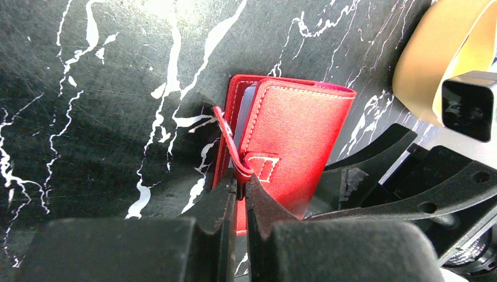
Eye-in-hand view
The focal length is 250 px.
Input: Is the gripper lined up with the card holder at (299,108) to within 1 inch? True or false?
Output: false
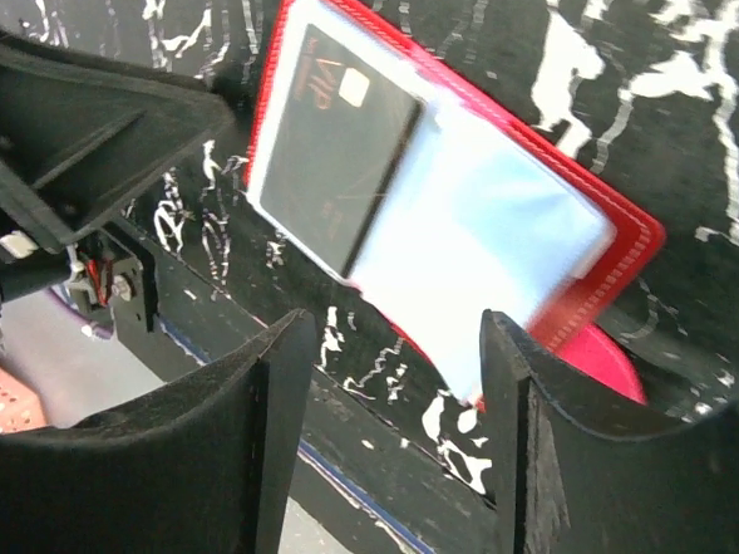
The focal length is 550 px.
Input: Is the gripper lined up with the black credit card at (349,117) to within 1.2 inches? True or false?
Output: true
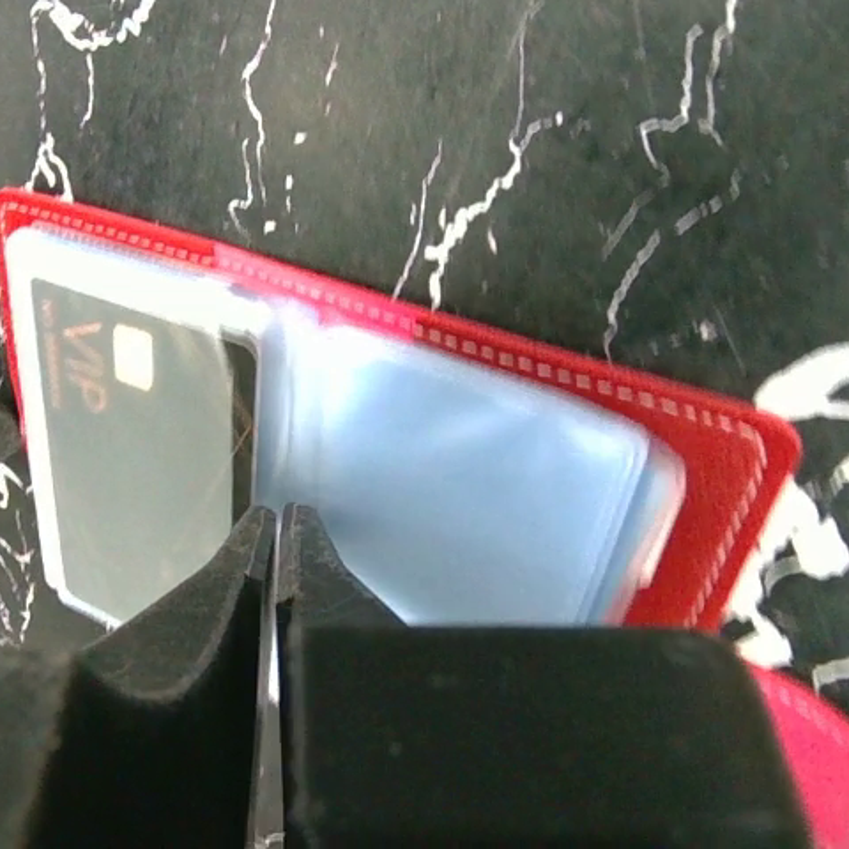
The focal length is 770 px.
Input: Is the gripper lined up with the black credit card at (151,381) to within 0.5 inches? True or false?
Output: false
